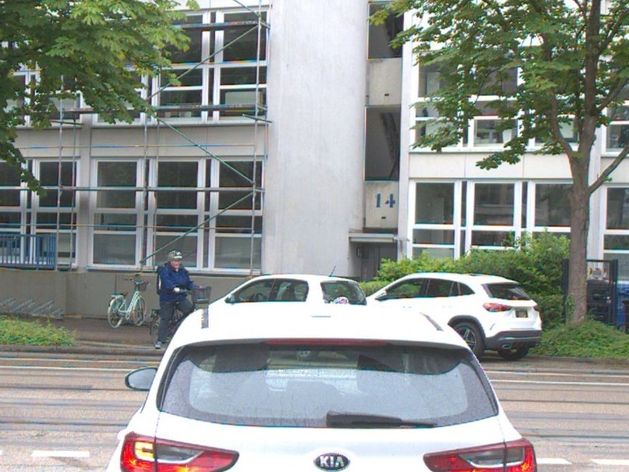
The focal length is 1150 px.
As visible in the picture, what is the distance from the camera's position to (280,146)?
29.9m

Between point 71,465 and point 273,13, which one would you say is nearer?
point 71,465

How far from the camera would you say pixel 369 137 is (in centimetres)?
3989

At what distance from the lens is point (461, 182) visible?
35441 mm

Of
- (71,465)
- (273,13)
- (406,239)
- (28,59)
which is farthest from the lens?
(406,239)

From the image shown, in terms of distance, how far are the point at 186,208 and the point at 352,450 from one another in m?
33.6

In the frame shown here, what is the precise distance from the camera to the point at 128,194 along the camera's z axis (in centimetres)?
3346

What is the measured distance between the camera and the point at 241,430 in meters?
4.11

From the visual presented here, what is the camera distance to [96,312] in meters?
30.0

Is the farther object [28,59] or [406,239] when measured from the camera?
[406,239]

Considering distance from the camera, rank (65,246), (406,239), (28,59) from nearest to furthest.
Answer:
(28,59)
(65,246)
(406,239)

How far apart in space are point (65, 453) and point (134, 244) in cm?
2194

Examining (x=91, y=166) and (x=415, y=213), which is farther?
(x=415, y=213)

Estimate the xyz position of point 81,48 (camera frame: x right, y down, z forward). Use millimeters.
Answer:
(-4155, -3178, 20434)

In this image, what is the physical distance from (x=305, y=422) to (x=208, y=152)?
86.8 ft

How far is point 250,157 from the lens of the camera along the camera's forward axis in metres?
30.1

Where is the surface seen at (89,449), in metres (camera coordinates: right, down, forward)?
(-1.97, 1.79, 9.98)

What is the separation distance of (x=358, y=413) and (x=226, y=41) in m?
31.0

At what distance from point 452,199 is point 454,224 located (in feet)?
15.2

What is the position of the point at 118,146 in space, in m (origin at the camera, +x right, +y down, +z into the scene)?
(-5.35, -2.32, 31.18)

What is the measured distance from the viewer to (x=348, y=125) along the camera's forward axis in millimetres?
35545

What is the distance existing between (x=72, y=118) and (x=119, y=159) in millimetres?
1719

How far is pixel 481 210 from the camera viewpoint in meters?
40.3
